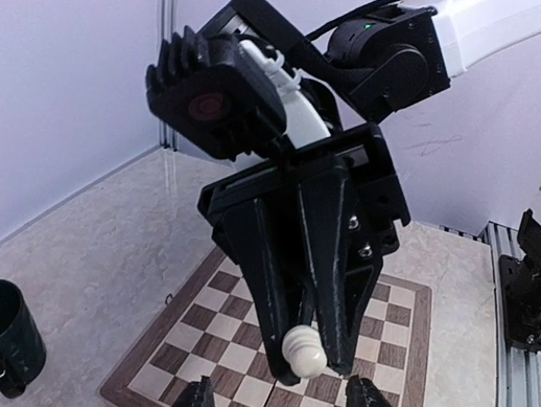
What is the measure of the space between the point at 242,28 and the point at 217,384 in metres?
0.292

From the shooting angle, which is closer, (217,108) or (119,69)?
(217,108)

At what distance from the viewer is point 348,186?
0.151m

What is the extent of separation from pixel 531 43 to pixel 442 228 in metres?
0.380

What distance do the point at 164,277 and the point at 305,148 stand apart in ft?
1.149

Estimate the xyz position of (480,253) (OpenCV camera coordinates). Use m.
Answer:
(0.353, 0.083, 0.548)

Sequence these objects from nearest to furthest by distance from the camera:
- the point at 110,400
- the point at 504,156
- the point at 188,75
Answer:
the point at 188,75
the point at 110,400
the point at 504,156

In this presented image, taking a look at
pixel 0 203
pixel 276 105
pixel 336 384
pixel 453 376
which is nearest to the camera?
pixel 276 105

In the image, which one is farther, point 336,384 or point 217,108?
point 336,384

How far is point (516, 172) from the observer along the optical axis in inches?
22.69

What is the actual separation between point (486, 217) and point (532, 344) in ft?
1.068

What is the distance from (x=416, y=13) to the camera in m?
0.205

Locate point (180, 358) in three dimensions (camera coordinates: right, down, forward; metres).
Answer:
(-0.088, 0.150, 0.330)

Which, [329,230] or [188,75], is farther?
[329,230]

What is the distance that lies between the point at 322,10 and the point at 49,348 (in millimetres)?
660

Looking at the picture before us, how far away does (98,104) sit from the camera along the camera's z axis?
0.635 metres

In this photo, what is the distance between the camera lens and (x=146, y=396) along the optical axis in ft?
0.951

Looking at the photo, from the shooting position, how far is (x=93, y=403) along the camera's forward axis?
0.969ft

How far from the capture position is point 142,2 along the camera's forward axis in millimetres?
649

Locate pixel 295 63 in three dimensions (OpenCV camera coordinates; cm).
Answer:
(1.6, -9.1, 22.9)

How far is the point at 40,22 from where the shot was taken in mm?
457

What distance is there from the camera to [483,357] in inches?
14.51

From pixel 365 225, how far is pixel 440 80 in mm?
131
